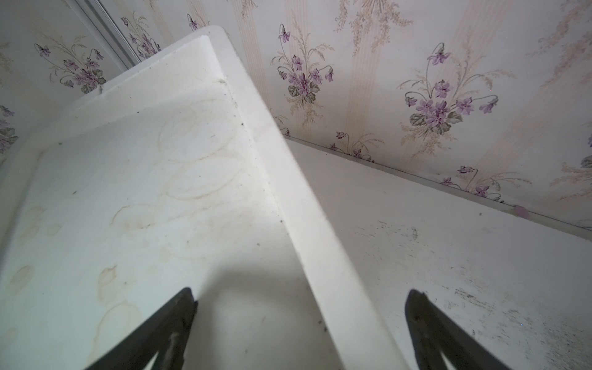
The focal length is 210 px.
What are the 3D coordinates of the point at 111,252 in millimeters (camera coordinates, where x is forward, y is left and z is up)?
(117, 106, -36)

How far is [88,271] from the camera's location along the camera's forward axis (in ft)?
0.37

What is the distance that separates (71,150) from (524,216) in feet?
1.96

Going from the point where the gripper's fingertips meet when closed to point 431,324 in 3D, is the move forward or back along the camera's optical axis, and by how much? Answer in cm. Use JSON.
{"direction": "back", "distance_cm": 1.9}

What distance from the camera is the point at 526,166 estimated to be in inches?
12.42

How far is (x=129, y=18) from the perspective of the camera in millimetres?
489

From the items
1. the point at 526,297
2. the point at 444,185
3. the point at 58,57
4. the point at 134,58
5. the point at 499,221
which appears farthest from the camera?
the point at 134,58

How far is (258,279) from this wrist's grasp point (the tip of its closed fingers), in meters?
0.02

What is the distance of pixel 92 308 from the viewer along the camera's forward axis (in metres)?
0.10

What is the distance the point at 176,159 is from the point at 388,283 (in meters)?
0.31

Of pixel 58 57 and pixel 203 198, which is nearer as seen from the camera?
pixel 203 198

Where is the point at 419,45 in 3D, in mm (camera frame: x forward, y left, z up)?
(273, -160, 170)

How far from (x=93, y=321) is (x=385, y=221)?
35.7cm

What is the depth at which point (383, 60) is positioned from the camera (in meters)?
0.31

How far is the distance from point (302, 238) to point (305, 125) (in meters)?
0.41

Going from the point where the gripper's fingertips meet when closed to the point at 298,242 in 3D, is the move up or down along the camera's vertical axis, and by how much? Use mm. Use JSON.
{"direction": "up", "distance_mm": 29}

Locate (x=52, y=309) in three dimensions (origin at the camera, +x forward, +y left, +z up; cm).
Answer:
(10.6, 12.6, -6.0)

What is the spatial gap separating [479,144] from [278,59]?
1.190 ft

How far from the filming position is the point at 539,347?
25.5 centimetres

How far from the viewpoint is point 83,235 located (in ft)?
0.41

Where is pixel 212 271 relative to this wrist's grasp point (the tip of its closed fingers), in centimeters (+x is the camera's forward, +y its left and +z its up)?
(0.8, 4.3, 1.0)

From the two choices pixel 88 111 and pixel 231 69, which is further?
pixel 88 111

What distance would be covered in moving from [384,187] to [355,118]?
0.13 metres

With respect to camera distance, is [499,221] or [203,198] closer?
[203,198]

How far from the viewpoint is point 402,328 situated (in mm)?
279

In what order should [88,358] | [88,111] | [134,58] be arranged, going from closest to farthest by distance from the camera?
[88,358]
[88,111]
[134,58]

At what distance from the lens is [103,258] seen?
11.6 cm
